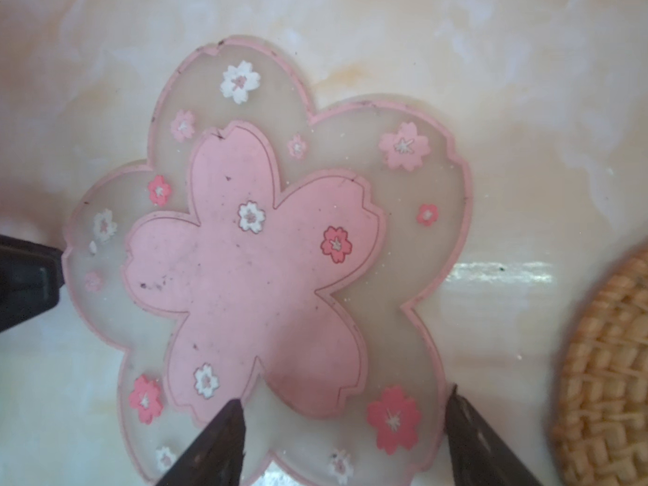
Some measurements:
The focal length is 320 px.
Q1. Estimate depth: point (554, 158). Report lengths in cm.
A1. 8.9 centimeters.

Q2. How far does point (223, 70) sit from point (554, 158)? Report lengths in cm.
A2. 11.6 centimeters.

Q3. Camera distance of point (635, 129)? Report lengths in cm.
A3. 8.4 centimeters.

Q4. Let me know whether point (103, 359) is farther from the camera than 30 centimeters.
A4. No.

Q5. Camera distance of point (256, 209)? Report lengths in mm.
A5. 113 millimeters.

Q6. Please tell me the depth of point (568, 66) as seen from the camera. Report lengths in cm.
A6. 8.9 centimeters.

